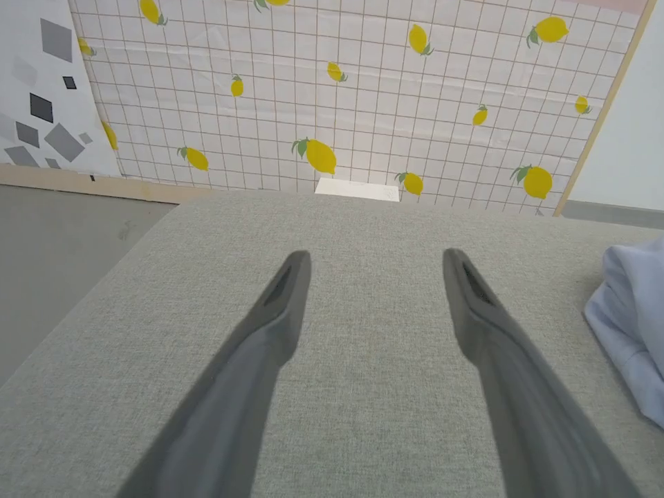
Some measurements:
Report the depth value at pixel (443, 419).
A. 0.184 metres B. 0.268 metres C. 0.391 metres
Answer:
A.
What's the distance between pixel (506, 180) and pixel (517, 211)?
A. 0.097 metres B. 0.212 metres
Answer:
A.
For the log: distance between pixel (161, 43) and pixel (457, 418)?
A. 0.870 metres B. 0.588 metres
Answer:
A.
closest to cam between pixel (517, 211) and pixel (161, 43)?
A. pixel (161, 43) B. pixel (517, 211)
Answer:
A.
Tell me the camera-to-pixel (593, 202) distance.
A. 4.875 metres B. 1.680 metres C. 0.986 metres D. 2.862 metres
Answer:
C.
